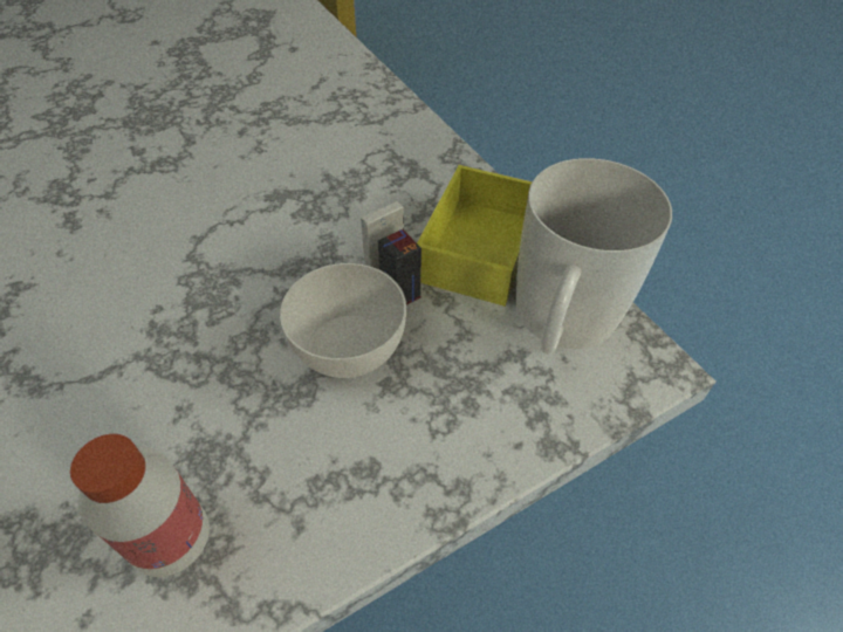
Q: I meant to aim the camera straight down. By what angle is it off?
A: 39 deg
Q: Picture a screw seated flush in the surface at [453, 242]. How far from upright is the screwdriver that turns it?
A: 0 deg
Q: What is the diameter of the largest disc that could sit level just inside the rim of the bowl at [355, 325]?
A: 83 millimetres
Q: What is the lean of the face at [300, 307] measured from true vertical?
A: 16 deg
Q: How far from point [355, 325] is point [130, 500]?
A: 207 millimetres
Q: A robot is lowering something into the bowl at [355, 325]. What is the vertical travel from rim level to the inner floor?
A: 42 millimetres
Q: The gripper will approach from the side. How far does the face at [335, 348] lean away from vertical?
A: 90 deg
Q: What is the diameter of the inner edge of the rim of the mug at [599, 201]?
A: 90 millimetres
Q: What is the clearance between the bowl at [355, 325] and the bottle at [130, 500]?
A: 103 millimetres
